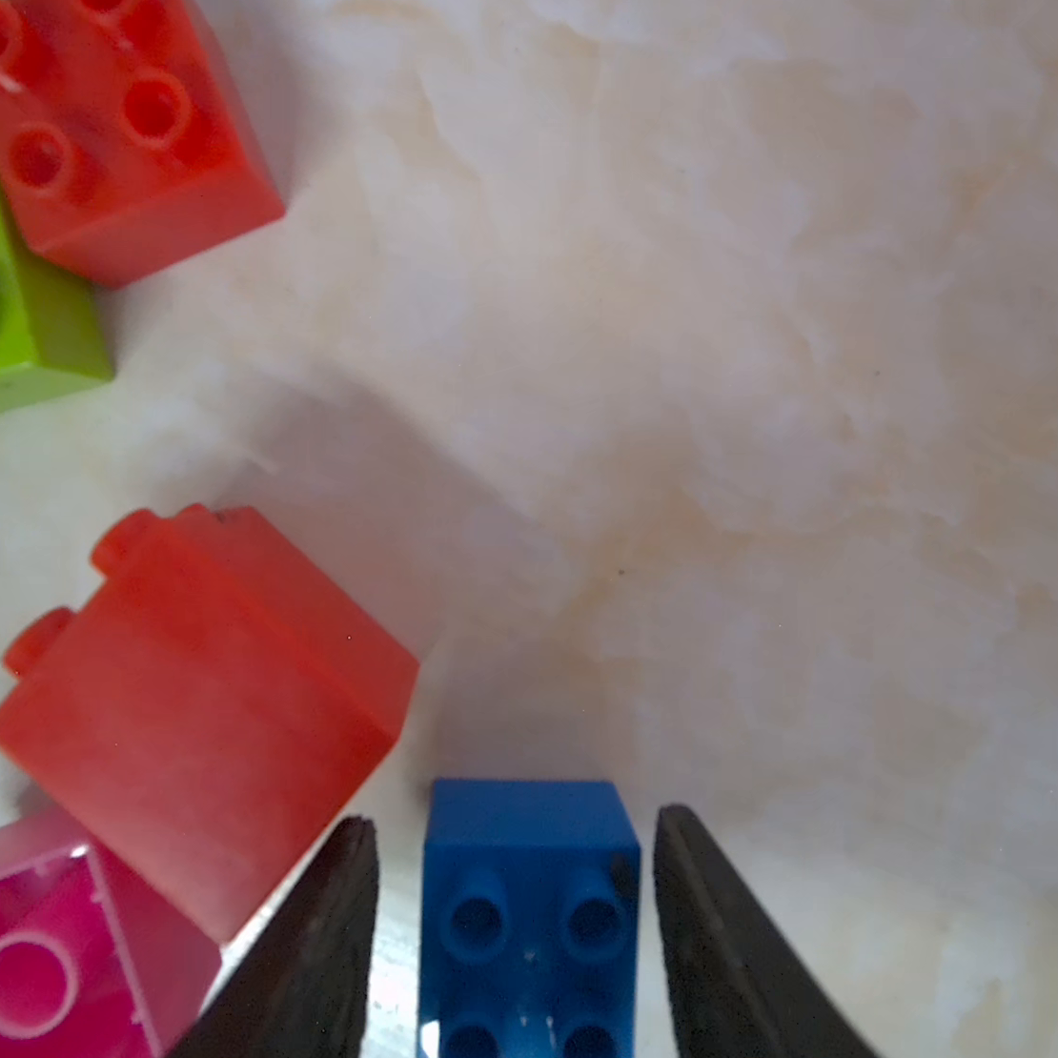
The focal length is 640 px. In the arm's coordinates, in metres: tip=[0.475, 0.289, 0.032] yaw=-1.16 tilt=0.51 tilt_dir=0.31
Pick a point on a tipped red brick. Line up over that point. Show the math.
Tipped red brick: pixel (209, 709)
Going straight down, the gripper lands at: (518, 852)
Offset right in the image ≈ -0.039 m
Offset up in the image ≈ 0.025 m
Image right, in the arm's axes = (cos(yaw), sin(yaw)) = (cos(-1.16), sin(-1.16)) = (0.399, -0.917)
Image up, in the arm's axes = (-sin(yaw), cos(yaw)) = (0.917, 0.399)
Move = offset right × image right + offset up × image up = -0.039 × (0.399, -0.917) + 0.025 × (0.917, 0.399) = (0.007, 0.046) m
Goal = tip + move = (0.475, 0.289) + (0.007, 0.046) = (0.482, 0.335) m
Length of the move = √(0.007² + 0.046²) = 0.047 m
Lined up already (within 0.02 m)? 0.047 ≥ 0.02, so no
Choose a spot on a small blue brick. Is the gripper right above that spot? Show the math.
Small blue brick: pixel (530, 919)
Going straight down, the gripper lands at: (518, 852)
Offset right in the image ≈ 0.002 m
Offset up in the image ≈ -0.005 m
Image right, in the arm's axes = (cos(yaw), sin(yaw)) = (cos(-1.16), sin(-1.16)) = (0.399, -0.917)
Image up, in the arm's axes = (-sin(yaw), cos(yaw)) = (0.917, 0.399)
Move = offset right × image right + offset up × image up = 0.002 × (0.399, -0.917) + (-0.005) × (0.917, 0.399) = (-0.004, -0.004) m
Goal = tip + move = (0.475, 0.289) + (-0.004, -0.004) = (0.471, 0.285) m
Length of the move = √((-0.004)² + (-0.004)²) = 0.006 m
Lined up (within 0.02 m)? 0.006 < 0.02, so yes
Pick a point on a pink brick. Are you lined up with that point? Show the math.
Pink brick: pixel (20, 965)
Going straight down, the gripper lands at: (518, 852)
Offset right in the image ≈ -0.070 m
Offset up in the image ≈ -0.012 m
Image right, in the arm's axes = (cos(yaw), sin(yaw)) = (cos(-1.16), sin(-1.16)) = (0.399, -0.917)
Image up, in the arm's axes = (-sin(yaw), cos(yaw)) = (0.917, 0.399)
Move = offset right × image right + offset up × image up = -0.070 × (0.399, -0.917) + (-0.012) × (0.917, 0.399) = (-0.039, 0.059) m
Goal = tip + move = (0.475, 0.289) + (-0.039, 0.059) = (0.436, 0.348) m
Length of the move = √((-0.039)² + 0.059²) = 0.071 m
Lined up (within 0.02 m)? 0.071 ≥ 0.02, so no
